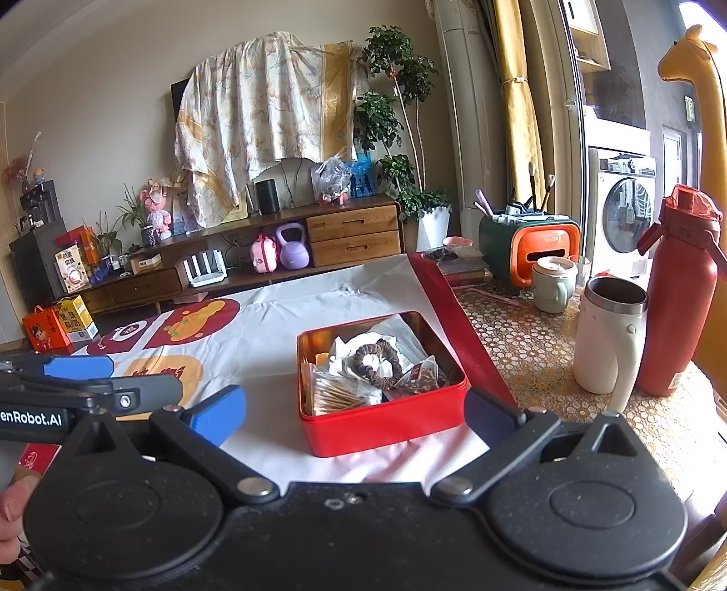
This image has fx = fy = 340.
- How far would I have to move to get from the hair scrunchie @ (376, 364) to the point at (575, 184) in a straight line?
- About 158.7 cm apart.
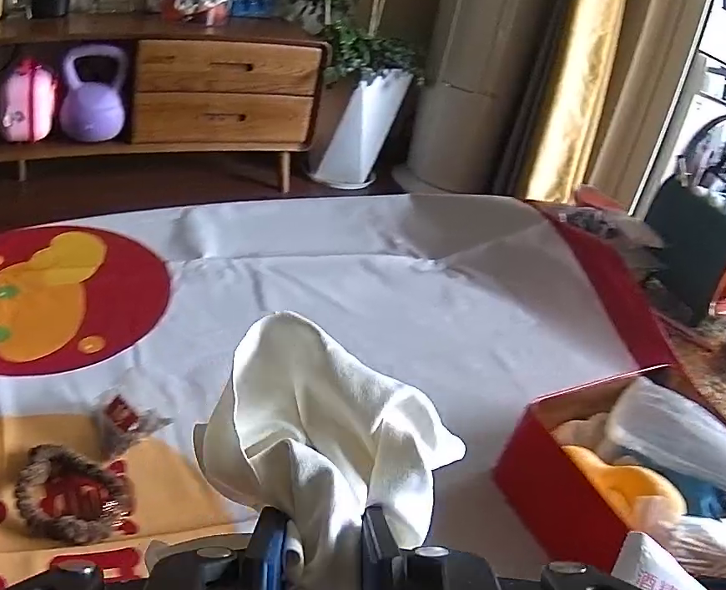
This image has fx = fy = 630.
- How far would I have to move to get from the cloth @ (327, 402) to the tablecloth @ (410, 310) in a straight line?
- About 38.9 cm apart.
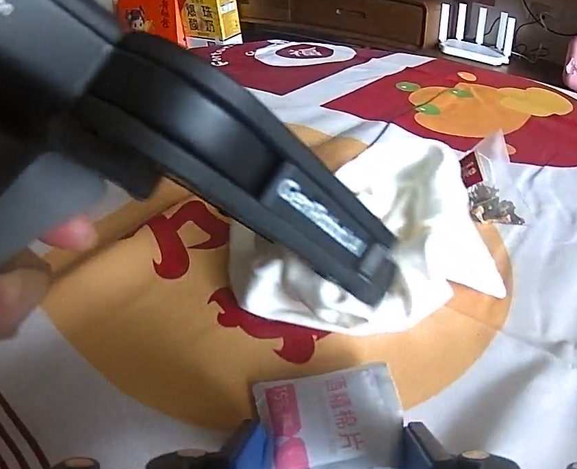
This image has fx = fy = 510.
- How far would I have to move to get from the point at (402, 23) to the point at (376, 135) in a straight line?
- About 142.1 cm apart.
